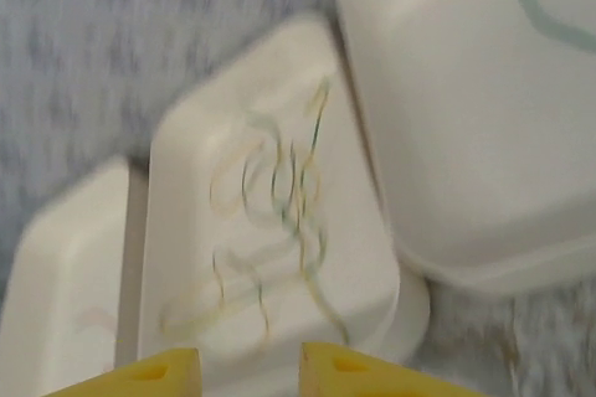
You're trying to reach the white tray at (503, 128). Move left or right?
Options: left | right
right

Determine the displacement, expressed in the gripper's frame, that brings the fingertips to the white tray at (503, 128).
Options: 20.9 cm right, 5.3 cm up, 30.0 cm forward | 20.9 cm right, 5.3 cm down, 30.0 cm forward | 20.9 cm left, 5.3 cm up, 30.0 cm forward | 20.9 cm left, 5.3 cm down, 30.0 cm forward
20.9 cm right, 5.3 cm down, 30.0 cm forward

